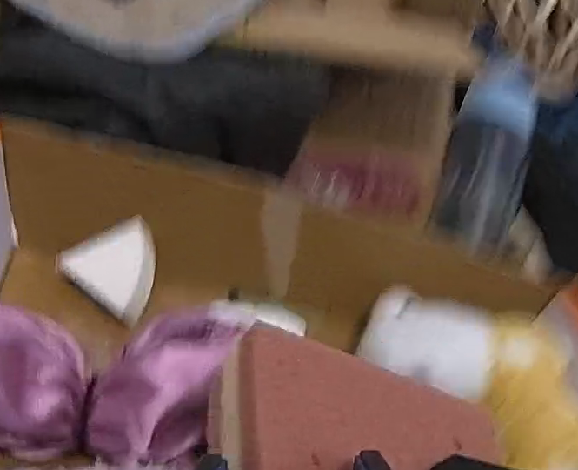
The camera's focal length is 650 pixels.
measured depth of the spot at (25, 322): 20.7 centimeters
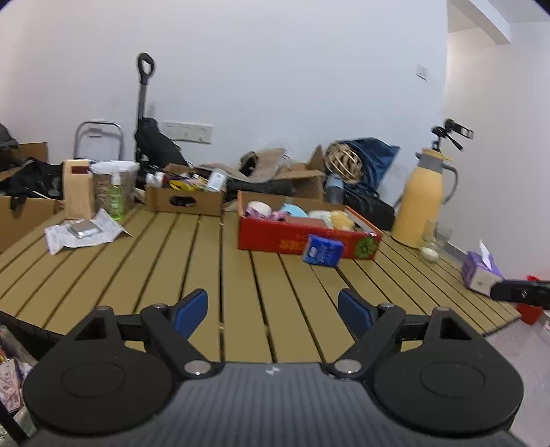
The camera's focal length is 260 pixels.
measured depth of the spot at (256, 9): 93.5 centimeters
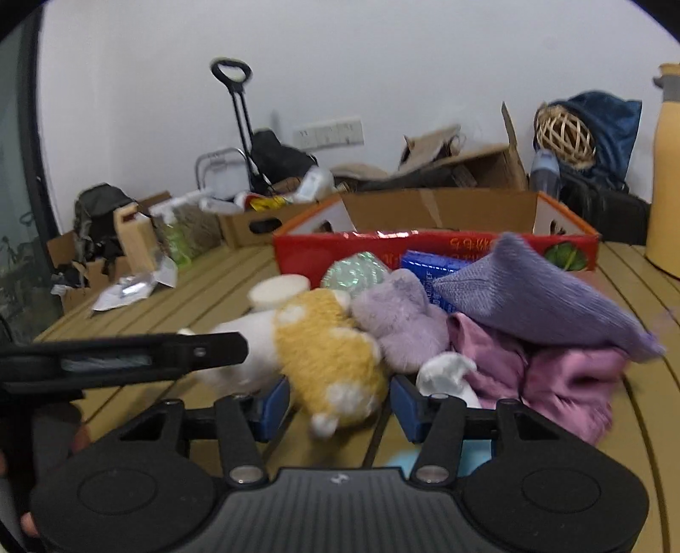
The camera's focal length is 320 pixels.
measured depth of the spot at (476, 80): 73.0 centimeters
